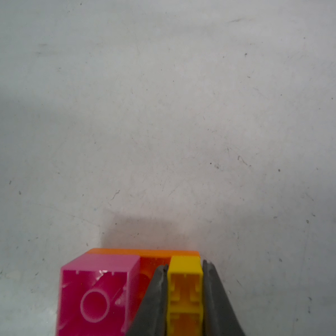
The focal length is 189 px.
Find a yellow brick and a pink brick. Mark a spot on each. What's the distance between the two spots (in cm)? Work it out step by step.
Yellow brick: pixel (185, 290), depth ≈ 7.4 cm
Pink brick: pixel (96, 297), depth ≈ 8.6 cm
Gap across the image ≈ 4.2 cm
Depth gap = 8.6 - 7.4 = 1.2 cm
Straight-line distance = √(gap across the image² + depth gap²) = √(4.2² + 1.2²) = 4.4 cm
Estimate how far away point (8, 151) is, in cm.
13.2
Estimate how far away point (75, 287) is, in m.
0.087
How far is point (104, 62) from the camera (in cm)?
14.7
